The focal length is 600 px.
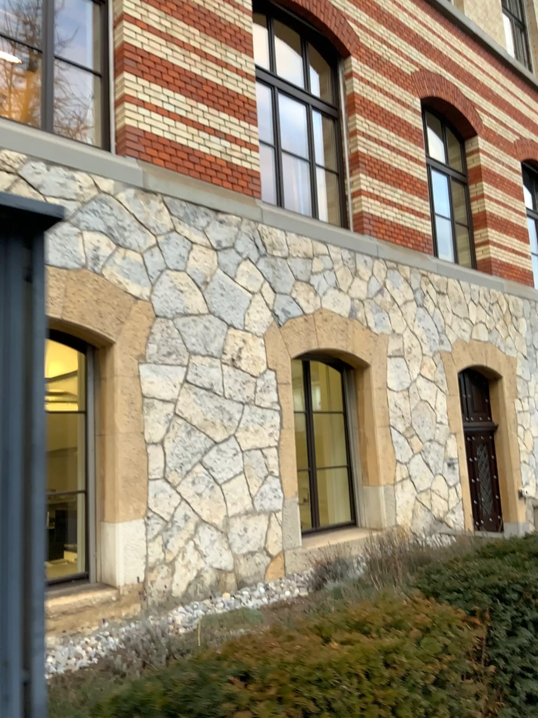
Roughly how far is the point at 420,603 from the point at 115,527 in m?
3.09

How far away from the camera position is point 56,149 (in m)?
4.61

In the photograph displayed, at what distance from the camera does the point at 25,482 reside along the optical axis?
1308 millimetres

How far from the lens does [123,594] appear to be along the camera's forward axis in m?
4.44

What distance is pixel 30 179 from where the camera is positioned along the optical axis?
4.36 m

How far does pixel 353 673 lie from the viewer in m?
1.57

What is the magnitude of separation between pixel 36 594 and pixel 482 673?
149cm

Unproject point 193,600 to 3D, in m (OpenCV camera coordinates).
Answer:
(-0.57, 1.92, 4.60)

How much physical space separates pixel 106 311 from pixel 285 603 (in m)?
2.73

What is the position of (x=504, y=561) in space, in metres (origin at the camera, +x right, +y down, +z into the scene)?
(0.96, 0.85, 2.42)

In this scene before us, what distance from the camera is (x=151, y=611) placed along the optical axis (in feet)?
14.7

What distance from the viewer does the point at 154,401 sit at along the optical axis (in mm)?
4816

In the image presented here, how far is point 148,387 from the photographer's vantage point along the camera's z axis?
4793 mm

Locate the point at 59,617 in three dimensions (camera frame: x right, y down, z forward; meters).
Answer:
(-1.47, 1.87, 4.19)

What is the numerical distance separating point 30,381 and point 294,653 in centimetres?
98

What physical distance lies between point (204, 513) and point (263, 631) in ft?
10.7

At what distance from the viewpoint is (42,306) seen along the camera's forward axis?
1.40m
